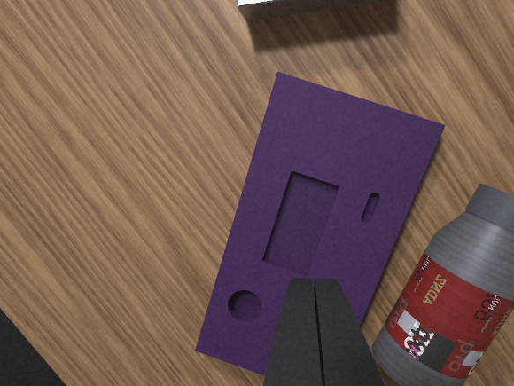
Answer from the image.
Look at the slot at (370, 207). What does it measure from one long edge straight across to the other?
0.2 inches.
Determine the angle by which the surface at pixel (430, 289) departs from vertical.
34°.
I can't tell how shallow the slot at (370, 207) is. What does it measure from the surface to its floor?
0.2 inches.
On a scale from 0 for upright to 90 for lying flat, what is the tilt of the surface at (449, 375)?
78°.
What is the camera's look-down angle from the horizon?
76°.
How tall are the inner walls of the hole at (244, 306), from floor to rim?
0.3 inches.
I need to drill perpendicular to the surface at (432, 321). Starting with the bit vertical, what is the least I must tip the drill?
35°.
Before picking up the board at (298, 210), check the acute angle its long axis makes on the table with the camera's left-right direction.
73°.
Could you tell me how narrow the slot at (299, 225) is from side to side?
1.0 inches.
